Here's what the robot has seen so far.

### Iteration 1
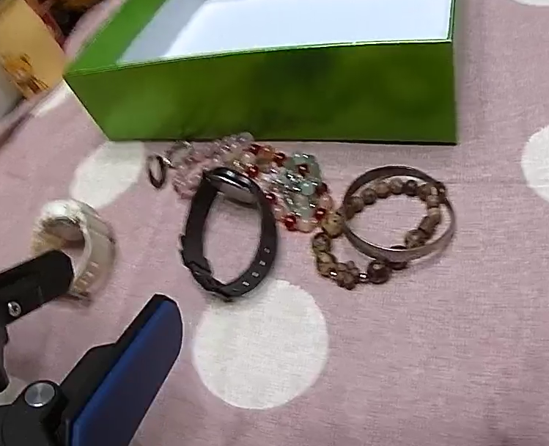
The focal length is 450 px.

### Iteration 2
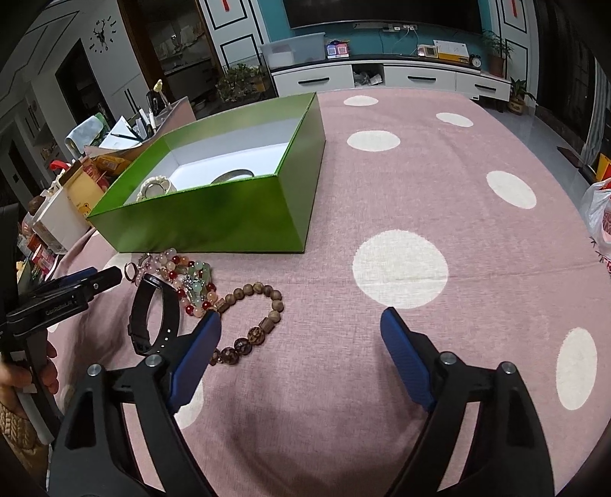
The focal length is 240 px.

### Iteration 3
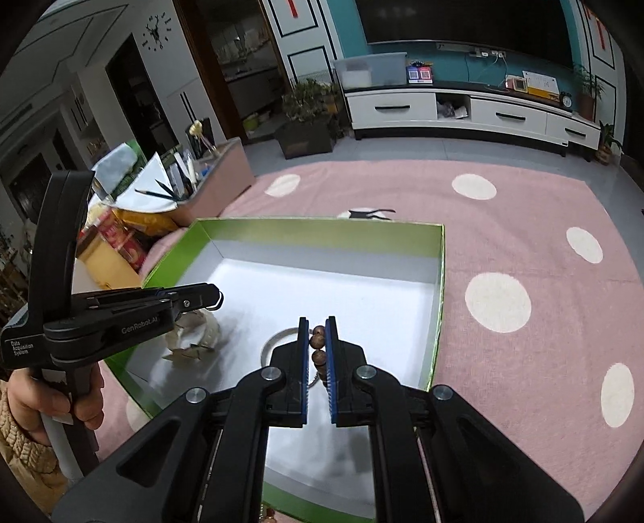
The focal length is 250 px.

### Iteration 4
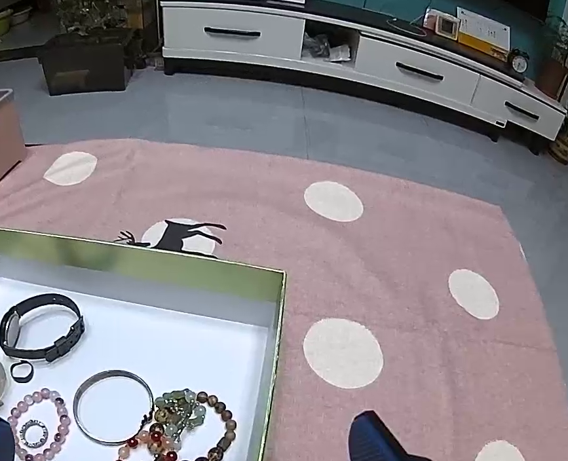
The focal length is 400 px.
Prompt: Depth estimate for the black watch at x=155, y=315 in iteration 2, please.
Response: Roughly 17.8 cm.

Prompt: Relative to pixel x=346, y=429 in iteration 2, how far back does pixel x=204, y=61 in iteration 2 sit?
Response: Something like 249.0 cm.

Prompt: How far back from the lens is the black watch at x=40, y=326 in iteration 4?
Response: It's about 29.0 cm away.

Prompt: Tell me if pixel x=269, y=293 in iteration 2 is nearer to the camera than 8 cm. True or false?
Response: False.

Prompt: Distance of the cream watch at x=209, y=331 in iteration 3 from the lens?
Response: Roughly 22.6 cm.

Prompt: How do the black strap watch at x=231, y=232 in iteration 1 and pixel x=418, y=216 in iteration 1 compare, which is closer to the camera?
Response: Pixel x=418, y=216 in iteration 1, I think.

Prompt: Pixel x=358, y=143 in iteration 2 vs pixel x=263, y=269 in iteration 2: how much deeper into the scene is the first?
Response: Approximately 9.8 cm.

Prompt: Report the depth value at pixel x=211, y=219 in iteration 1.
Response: Around 27.5 cm.

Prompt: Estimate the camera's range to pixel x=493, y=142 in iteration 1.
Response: Around 23.5 cm.

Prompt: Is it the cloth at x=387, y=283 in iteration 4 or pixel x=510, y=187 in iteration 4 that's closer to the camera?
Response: The nearer one is the cloth at x=387, y=283 in iteration 4.

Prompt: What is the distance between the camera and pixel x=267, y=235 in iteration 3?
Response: Looks like 25.1 cm.

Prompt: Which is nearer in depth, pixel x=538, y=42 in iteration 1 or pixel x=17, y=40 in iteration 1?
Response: It's pixel x=538, y=42 in iteration 1.

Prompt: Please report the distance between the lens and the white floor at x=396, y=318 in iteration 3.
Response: About 20.6 cm from the camera.

